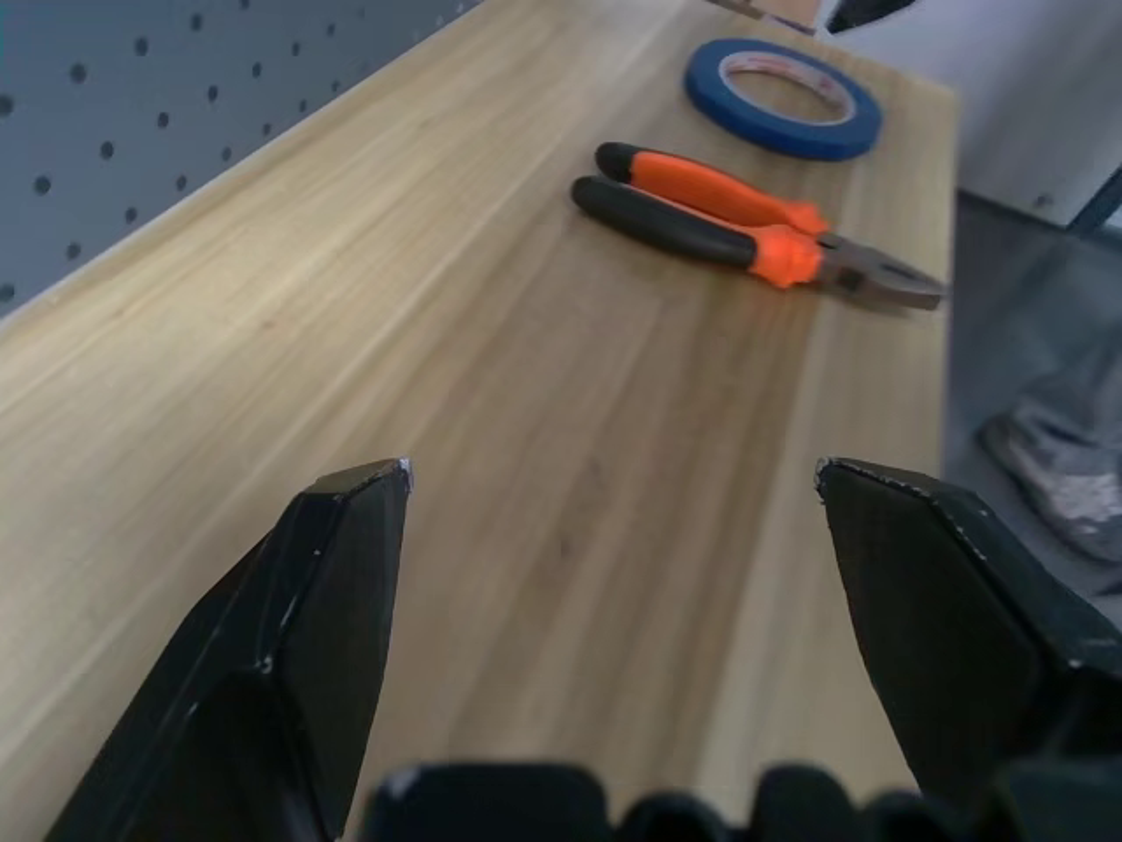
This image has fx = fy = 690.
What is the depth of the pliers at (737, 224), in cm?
28.5
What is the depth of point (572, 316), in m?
0.260
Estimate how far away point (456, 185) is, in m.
0.297
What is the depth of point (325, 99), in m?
0.316
